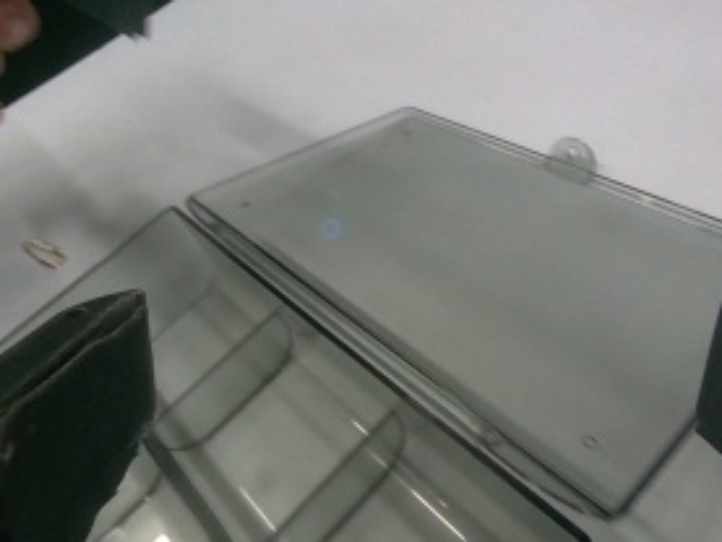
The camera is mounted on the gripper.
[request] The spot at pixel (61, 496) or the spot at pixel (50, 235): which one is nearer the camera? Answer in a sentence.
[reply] The spot at pixel (61, 496) is closer.
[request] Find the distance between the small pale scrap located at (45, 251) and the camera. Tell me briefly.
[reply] Depth: 303 mm.
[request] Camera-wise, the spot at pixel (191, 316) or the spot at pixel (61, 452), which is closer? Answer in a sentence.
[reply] That would be the spot at pixel (61, 452).
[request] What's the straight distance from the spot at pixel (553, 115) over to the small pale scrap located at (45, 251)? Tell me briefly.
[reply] About 267 mm, straight-line.
